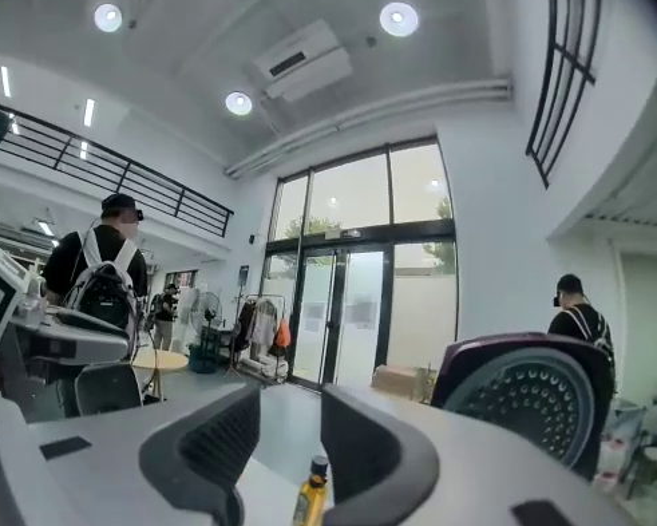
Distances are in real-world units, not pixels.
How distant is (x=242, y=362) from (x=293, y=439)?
2.301m

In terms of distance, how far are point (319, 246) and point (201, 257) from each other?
11.048 feet

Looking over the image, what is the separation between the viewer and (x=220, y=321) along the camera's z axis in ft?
12.319

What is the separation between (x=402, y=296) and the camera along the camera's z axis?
282.6 centimetres

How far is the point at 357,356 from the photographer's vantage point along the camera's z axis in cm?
281.5

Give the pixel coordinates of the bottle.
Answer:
(311, 495)

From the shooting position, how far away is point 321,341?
3.136m

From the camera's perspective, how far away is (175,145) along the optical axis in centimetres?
357.8

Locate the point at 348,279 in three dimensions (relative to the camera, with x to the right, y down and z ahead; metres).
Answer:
(0.326, 0.255, 3.280)

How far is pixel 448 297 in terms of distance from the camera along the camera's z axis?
2.537 metres

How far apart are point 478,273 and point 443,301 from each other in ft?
1.867

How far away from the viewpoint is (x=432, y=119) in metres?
2.976

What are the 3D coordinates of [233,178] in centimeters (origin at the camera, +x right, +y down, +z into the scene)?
(-249.1, -235.9, 498.1)

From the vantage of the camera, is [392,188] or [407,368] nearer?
[407,368]

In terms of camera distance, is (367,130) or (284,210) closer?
(367,130)

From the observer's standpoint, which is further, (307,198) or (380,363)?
(307,198)

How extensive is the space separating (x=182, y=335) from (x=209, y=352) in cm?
110.6

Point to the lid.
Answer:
(527, 399)

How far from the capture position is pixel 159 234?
311.9 centimetres
